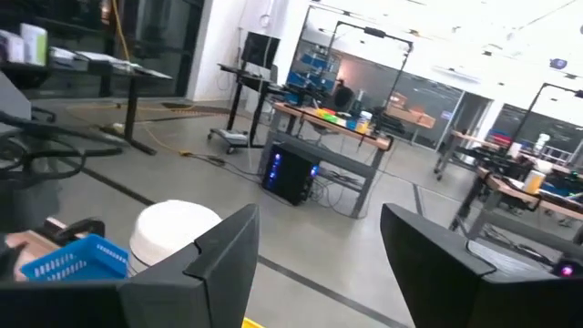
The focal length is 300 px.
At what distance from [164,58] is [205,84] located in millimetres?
767

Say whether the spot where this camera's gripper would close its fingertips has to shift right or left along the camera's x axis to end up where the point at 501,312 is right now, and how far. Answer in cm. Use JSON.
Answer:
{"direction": "right", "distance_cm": 2.6}

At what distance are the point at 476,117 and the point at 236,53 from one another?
4.269 m

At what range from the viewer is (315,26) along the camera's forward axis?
4.890 metres

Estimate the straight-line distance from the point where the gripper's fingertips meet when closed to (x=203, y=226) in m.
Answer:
0.292

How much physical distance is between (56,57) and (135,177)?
3.280 feet

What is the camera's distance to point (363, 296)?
6.467 feet

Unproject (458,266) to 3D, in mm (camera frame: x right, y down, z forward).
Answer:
(35, 22, 63)

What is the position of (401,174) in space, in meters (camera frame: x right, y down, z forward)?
(1.757, 0.182, 4.969)

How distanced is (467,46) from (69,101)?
5743 mm

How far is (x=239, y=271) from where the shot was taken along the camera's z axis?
0.260 ft

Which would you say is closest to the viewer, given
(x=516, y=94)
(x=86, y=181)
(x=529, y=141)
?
(x=86, y=181)

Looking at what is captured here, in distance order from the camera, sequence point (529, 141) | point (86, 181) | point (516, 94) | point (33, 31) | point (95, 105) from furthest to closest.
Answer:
point (516, 94) > point (529, 141) > point (95, 105) > point (86, 181) > point (33, 31)

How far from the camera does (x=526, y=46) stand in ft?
14.929

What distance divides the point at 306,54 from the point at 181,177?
294.7 centimetres

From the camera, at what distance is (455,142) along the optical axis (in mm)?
4779

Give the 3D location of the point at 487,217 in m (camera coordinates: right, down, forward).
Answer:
(1.865, 0.525, 2.857)

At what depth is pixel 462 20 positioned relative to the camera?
474.1 centimetres

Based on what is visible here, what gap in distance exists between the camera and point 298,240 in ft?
7.744

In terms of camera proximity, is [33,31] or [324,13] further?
[324,13]

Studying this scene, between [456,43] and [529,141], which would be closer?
[529,141]

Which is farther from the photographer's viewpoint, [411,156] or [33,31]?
[411,156]

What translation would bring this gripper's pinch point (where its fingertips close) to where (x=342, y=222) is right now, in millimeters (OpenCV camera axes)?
(427, 558, 2767)

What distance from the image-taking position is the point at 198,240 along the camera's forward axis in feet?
0.248

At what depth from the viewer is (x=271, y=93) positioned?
357.6 cm

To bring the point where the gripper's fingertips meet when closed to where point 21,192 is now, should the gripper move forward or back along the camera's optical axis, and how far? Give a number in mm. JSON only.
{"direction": "forward", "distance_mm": 127}

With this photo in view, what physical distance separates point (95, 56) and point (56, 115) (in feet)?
3.363
